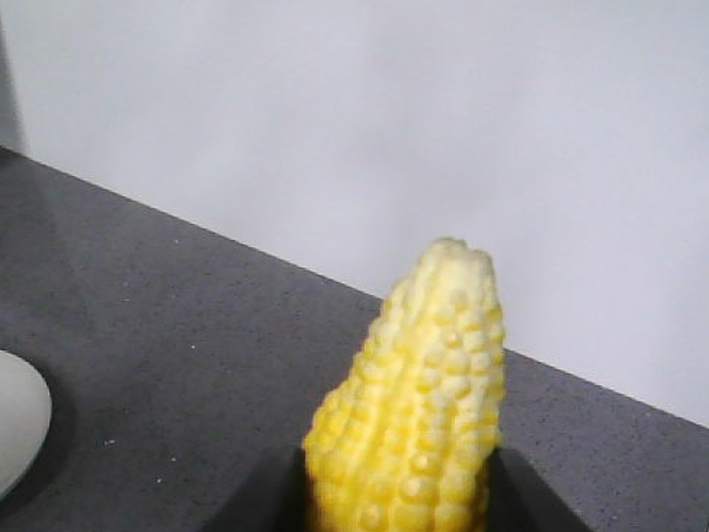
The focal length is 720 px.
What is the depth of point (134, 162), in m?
0.790
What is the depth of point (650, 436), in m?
0.582
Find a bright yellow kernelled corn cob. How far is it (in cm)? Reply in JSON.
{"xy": [401, 438], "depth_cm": 10.3}
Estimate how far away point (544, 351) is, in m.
0.636
